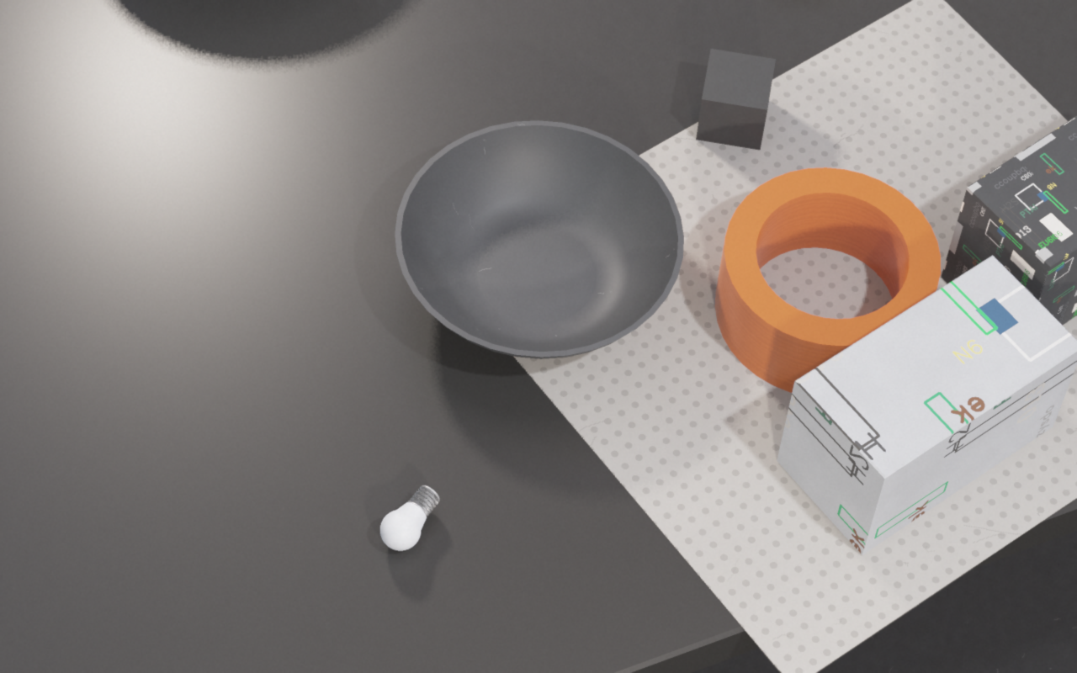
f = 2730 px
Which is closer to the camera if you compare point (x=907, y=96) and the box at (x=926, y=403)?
Pretty sure it's the box at (x=926, y=403).

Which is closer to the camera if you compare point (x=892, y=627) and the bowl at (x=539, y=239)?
Pretty sure it's the bowl at (x=539, y=239).

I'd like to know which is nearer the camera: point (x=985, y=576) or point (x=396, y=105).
That's point (x=396, y=105).

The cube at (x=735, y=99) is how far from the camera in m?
1.41 m from the camera.

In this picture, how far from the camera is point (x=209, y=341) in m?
It's roughly 1.36 m from the lens.

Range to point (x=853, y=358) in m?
I'd say 1.28 m.

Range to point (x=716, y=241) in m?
I'd say 1.41 m.

